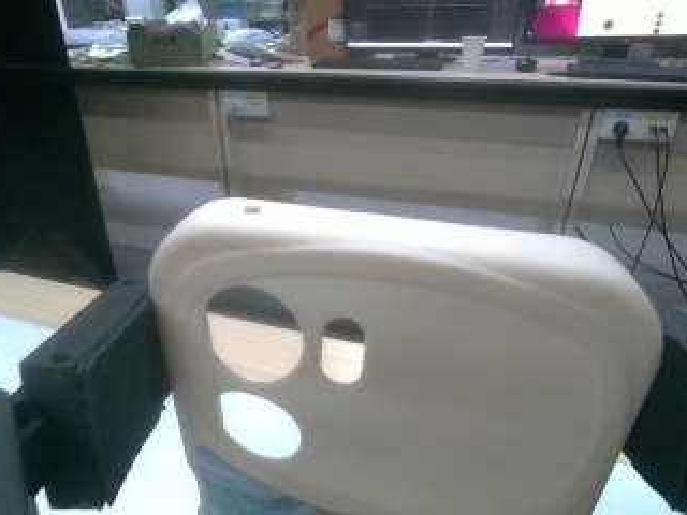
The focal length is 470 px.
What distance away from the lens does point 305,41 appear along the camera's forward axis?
68.28 inches

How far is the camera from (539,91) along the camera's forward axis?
3.256 ft

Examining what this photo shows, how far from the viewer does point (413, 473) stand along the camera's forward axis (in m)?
0.082

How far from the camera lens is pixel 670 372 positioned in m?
0.073

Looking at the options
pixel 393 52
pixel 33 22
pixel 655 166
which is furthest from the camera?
pixel 393 52

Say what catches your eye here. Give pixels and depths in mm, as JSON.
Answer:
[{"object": "phone case", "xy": [406, 365], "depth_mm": 75}]

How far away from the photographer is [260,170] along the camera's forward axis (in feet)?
5.632

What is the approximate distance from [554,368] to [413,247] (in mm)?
27

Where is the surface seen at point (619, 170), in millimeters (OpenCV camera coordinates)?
(779, -246, 1347)

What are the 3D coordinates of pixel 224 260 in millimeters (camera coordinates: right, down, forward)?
(-20, 1, 76)

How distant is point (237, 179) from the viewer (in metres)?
1.759

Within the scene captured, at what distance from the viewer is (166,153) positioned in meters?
1.786

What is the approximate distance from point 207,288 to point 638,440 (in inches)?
3.03

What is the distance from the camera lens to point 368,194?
1.648m

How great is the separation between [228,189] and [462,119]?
2.917 feet

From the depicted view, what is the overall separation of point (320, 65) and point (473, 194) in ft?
2.177

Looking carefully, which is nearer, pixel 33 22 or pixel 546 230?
pixel 33 22

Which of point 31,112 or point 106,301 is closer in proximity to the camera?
point 106,301
